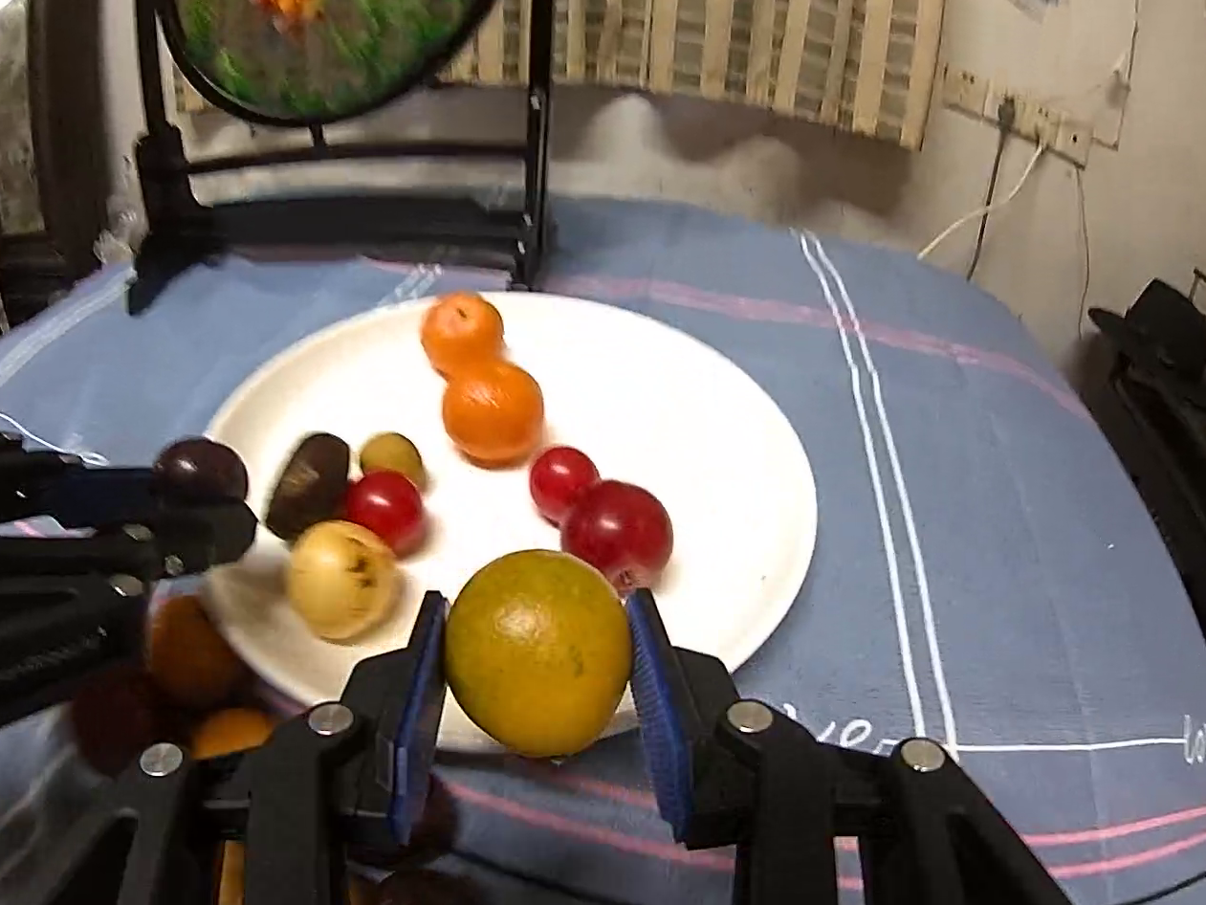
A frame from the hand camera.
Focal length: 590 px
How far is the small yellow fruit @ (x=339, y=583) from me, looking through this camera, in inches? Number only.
6.8

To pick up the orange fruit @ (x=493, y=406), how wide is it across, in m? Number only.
0.043

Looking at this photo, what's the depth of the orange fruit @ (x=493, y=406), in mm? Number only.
242

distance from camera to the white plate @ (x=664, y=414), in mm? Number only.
282

